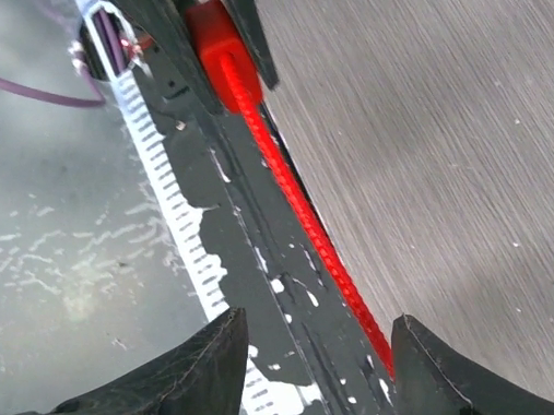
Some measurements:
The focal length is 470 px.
To reach the lock at (216, 45), the hand has to go left.
Along where the gripper points, the separation between its tips and the lock at (216, 45) is 3.6 inches.
